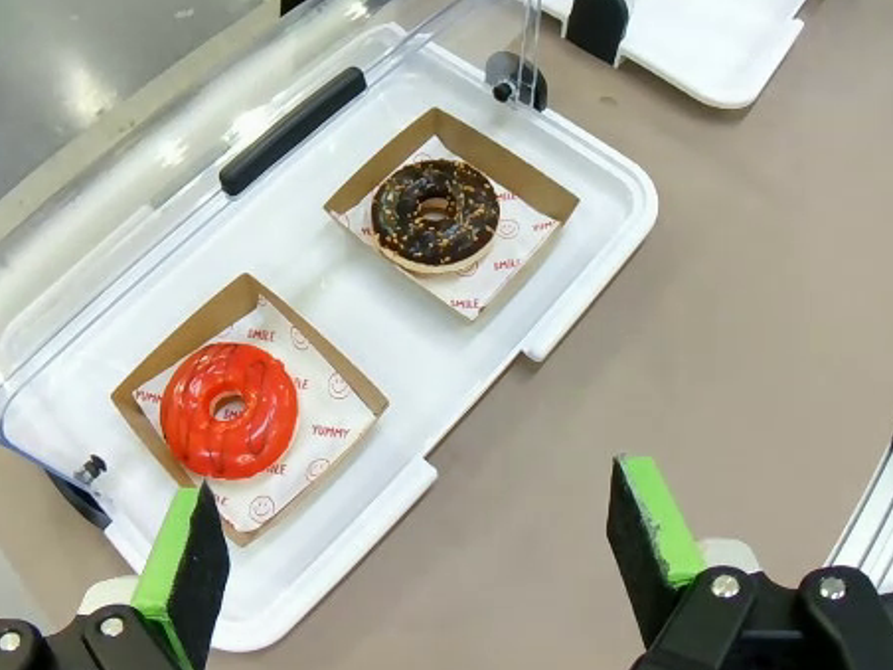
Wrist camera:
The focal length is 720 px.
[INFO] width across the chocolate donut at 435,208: 90mm
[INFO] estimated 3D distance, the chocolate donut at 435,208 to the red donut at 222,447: 224mm
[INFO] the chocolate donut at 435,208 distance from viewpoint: 515mm
